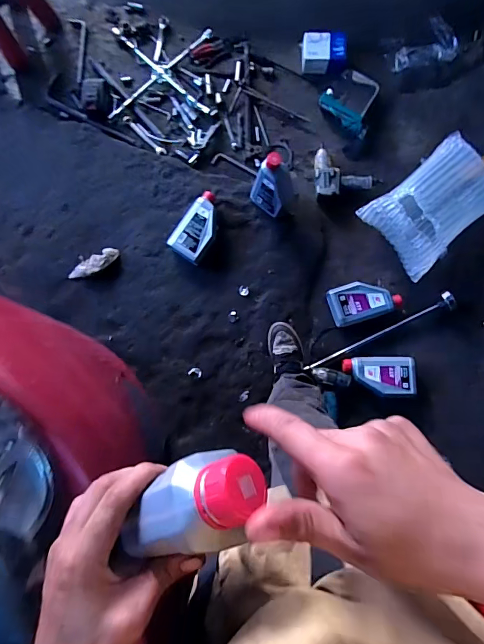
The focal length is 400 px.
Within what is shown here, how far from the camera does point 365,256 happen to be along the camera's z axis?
144.6 cm

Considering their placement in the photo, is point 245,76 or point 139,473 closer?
point 139,473

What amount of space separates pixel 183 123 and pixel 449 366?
1.352 meters

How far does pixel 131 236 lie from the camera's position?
4.970 ft

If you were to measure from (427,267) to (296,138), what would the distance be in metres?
0.652

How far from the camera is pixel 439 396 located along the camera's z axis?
1578 mm

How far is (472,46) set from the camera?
1502mm

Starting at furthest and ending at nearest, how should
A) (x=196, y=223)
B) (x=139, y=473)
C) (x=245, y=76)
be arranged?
(x=245, y=76), (x=196, y=223), (x=139, y=473)

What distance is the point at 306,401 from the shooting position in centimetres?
96.3

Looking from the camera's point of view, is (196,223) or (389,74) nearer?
(196,223)

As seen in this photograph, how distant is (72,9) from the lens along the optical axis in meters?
1.450

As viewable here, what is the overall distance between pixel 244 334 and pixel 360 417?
478 millimetres

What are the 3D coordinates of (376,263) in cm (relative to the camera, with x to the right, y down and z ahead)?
(47.9, -20.9, 143.3)

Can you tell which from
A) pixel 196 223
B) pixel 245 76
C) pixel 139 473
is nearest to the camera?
pixel 139 473

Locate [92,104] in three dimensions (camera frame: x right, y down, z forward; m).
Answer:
(-0.549, -0.801, 1.478)

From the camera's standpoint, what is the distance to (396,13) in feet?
4.667

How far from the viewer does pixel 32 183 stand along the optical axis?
1.540 meters

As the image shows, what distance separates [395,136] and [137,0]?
1086 mm

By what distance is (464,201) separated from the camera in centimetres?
126.6

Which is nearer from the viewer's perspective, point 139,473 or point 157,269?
point 139,473

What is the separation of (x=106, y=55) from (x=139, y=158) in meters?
0.391

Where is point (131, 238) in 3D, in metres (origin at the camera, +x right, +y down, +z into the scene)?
(-0.414, -0.312, 1.509)

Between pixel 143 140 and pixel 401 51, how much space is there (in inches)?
39.00
